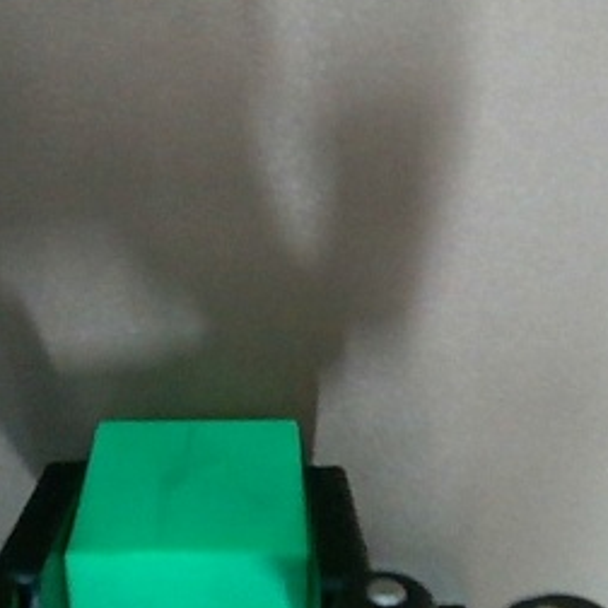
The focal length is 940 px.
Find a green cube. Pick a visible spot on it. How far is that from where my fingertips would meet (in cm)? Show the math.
Where the fingertips would meet: pixel (197, 559), depth ≈ 16.4 cm
Green cube: pixel (194, 577), depth ≈ 13.0 cm
Forward = object depth - fingertip depth = 13.0 - 16.4 = -3.4 cm
Right of the fingertips ≈ 0.2 cm
Down from the fingertips ≈ -1.0 cm
Distance = √(forward² + right² + down²) = √((-3.4)² + 0.2² + (-1.0)²) = 3.5 cm
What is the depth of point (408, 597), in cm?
11.6
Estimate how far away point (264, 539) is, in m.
0.13
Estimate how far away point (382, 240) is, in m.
0.14
